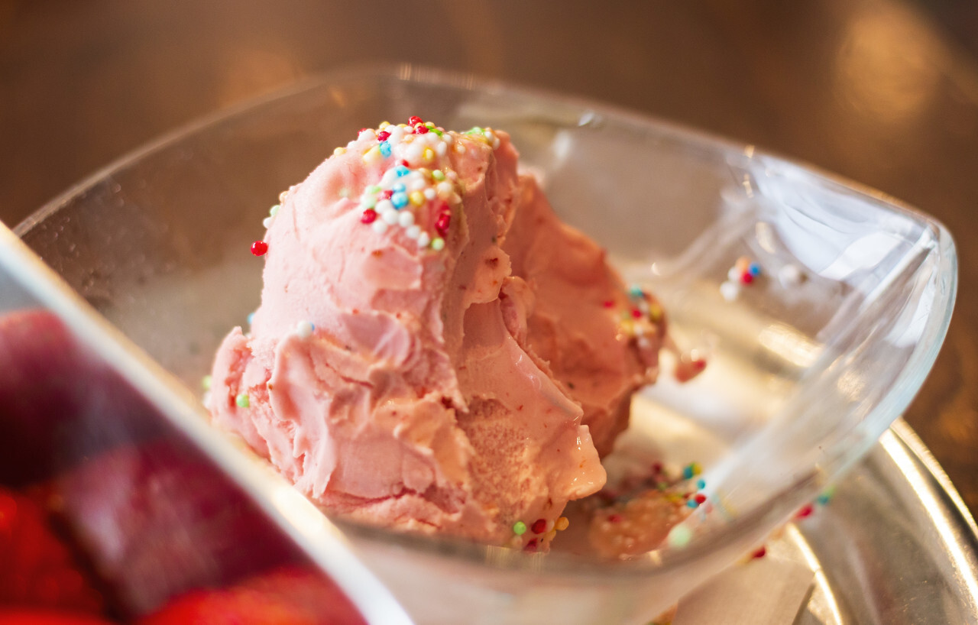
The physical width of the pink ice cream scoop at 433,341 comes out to 4.9 cm.
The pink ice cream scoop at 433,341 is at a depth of 12.1 cm.
